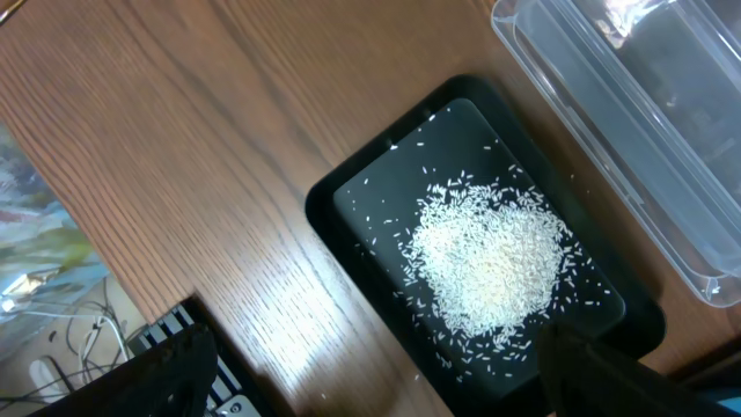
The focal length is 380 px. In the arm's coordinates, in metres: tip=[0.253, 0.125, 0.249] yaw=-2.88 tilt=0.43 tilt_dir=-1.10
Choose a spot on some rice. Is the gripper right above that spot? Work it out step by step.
Rice: at (492, 261)
Where the gripper would land: (398, 233)
Gap right in the picture ≈ 0.087 m
Gap up in the picture ≈ -0.023 m
Picture right, in the arm's axes = (cos(yaw), sin(yaw)) = (cos(-2.88), sin(-2.88)) = (-0.966, -0.259)
Picture up, in the arm's axes = (-sin(yaw), cos(yaw)) = (0.259, -0.966)
Move = gap right × picture right + gap up × picture up = 0.087 × (-0.966, -0.259) + (-0.023) × (0.259, -0.966) = (-0.090, 0.000) m
New position = tip + move = (0.253, 0.125) + (-0.090, 0.000) = (0.163, 0.125) m
Distance to move = √((-0.090)² + 0.000²) = 0.090 m
Lined up (within 0.02 m)? 0.090 ≥ 0.02, so no
